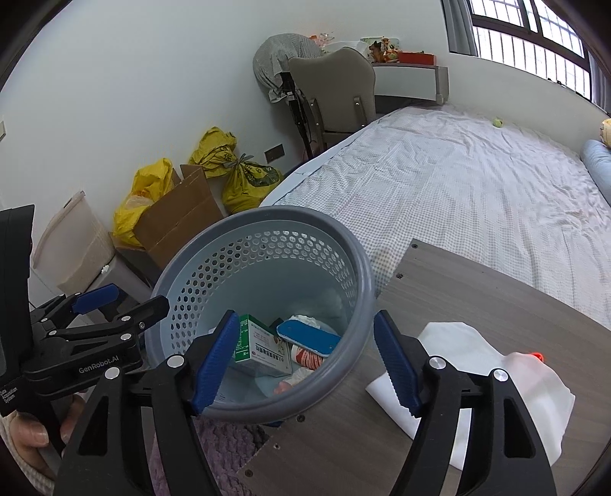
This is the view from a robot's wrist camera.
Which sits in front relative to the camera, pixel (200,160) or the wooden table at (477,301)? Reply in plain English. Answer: Should be the wooden table at (477,301).
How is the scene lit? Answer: Brightly, with daylight at the window
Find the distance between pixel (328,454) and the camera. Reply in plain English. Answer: Around 14 centimeters.
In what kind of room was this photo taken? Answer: It was taken in a bedroom.
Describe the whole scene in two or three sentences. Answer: A round grey basket with holes in its sides holds a few packaged items, and a white cloth lies to its right. Black gripper fingers with blue pads reach in from the bottom, and a hand is visible at the lower left. Behind are a bed with a pale cover, a chair, a cardboard box and yellow bags.
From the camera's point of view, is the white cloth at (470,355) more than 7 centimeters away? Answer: yes
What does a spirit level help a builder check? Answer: It helps check whether a surface is perfectly horizontal or vertical.
